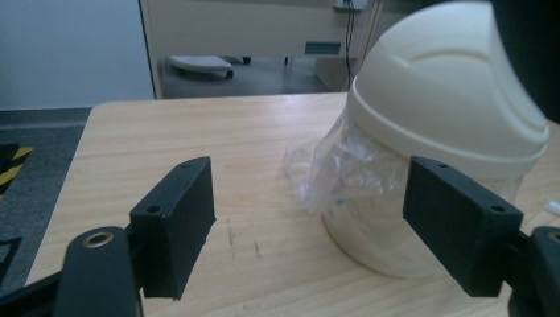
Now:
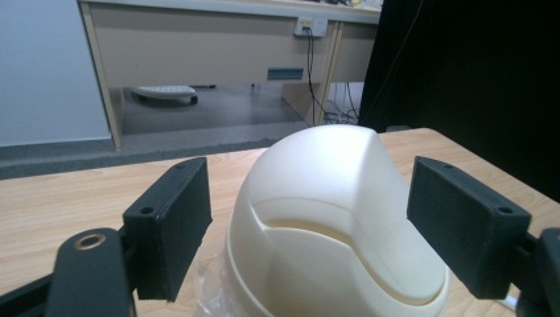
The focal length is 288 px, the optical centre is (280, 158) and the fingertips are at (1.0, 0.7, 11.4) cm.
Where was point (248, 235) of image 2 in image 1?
[387, 79]
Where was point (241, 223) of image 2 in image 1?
[377, 74]
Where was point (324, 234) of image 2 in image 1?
[466, 56]
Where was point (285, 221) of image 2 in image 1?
[429, 54]
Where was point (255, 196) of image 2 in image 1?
[396, 46]
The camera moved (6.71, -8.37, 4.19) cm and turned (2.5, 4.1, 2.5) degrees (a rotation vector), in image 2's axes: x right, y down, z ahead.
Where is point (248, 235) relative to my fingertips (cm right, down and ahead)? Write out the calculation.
Match in image 1: (387, 79)
Lens distortion: small
Corrected for the turn = (387, 79) rotated by (-2.5, -4.1, -2.5) degrees = (360, 90)
Shift in y = 90 - 235 = -145 px
Pixels from centre = 90 - 158 = -68 px
Depth = (focal length * move down - pixels from centre * move ahead) / shift = (288 * (-8.37) - (-68) * 4.19) / (-145) = (-2410.56 - (-284.92)) / (-145) = -2125.64 / (-145) = 14.7 cm
Right of the camera = (x - centre x) * depth / focal length = (248 - 280) * 14.7 / 288 = -1.6 cm
Down from the camera = (y - centre y) * depth / focal length = (235 - 158) * 14.7 / 288 = 3.9 cm
Offset = (right, down, depth) - fingertips = (-1.6, 3.9, 14.7) - (1.0, 0.7, 11.4) = (-2.6, 3.2, 3.3) cm
Between the fingers? no
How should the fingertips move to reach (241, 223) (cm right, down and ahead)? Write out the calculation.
Match in image 1: (377, 74)
Lens distortion: small
Corrected for the turn = (377, 74) rotated by (-2.5, -4.1, -2.5) degrees = (350, 85)
Shift in y = 85 - 223 = -138 px
Pixels from centre = 85 - 158 = -73 px
Depth = (focal length * move down - pixels from centre * move ahead) / shift = (288 * (-8.37) - (-73) * 4.19) / (-138) = (-2410.56 - (-305.87)) / (-138) = -2104.69 / (-138) = 15.3 cm
Right of the camera = (x - centre x) * depth / focal length = (241 - 280) * 15.3 / 288 = -2.1 cm
Down from the camera = (y - centre y) * depth / focal length = (223 - 158) * 15.3 / 288 = 3.5 cm
Offset = (right, down, depth) - fingertips = (-2.1, 3.5, 15.3) - (1.0, 0.7, 11.4) = (-3.1, 2.8, 3.9) cm
Between the fingers? no
